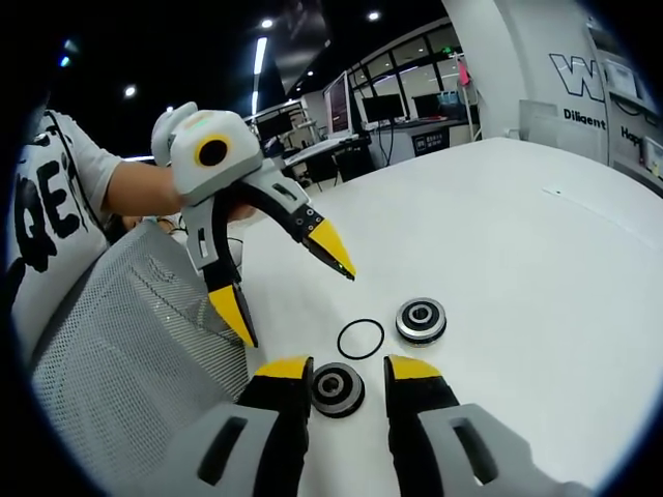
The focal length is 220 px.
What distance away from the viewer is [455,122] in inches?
67.59

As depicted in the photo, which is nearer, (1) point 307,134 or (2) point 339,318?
(2) point 339,318

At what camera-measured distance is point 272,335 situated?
0.22 meters

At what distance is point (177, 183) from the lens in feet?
0.41

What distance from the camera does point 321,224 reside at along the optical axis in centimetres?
16.7

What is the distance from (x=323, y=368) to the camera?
0.15 m

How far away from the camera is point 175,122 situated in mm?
115

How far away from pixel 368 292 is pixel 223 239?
155mm

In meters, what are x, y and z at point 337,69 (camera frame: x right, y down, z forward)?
(-0.085, -4.085, 3.586)

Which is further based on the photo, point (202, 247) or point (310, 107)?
point (310, 107)

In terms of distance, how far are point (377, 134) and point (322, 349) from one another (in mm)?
2332

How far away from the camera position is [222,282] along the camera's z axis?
0.463 ft

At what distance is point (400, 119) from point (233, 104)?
3556 millimetres

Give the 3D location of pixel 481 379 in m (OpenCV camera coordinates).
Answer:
(0.103, 0.092, 0.117)

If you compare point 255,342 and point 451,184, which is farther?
point 451,184

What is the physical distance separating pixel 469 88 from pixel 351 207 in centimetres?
242.5

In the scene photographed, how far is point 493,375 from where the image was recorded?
0.375 ft
